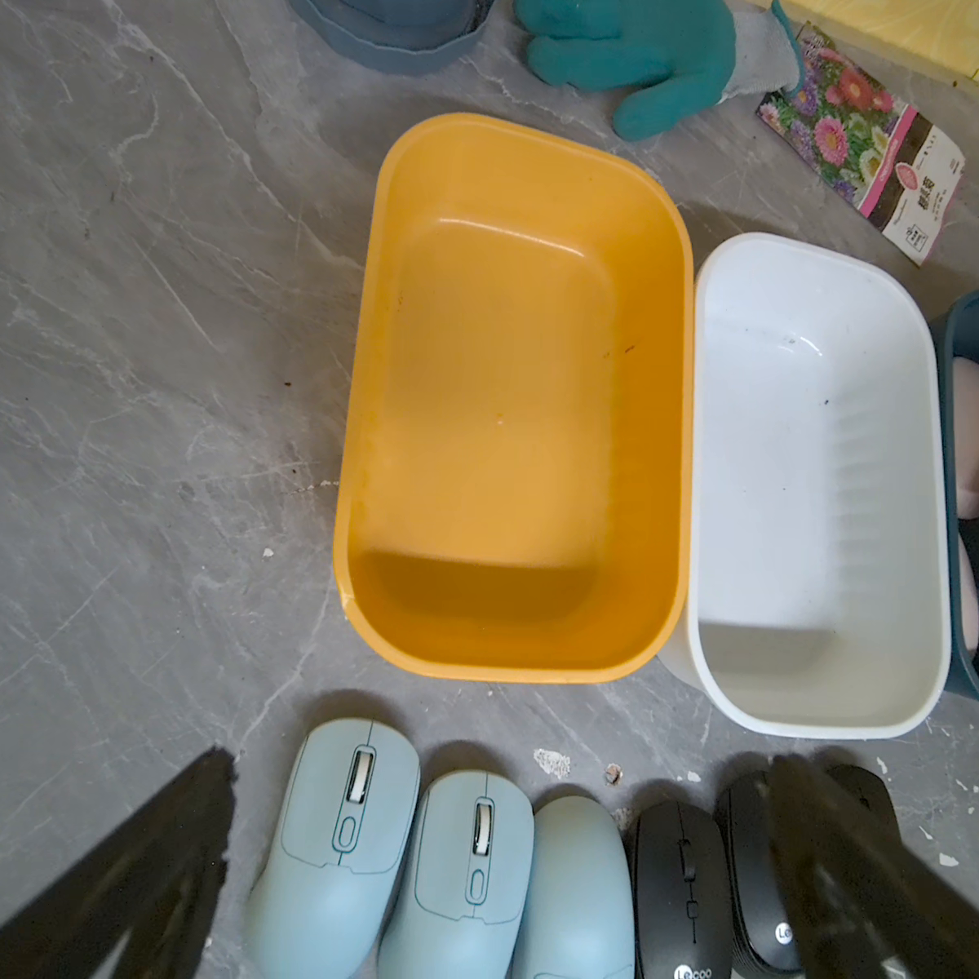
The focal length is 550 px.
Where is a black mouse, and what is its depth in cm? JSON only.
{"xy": [680, 854], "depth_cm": 28.4}
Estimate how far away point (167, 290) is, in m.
0.277
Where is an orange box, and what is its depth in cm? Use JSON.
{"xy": [512, 511], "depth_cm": 30.5}
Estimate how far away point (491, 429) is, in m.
0.308
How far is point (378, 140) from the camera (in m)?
0.318
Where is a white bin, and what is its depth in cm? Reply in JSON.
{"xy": [811, 637], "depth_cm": 34.5}
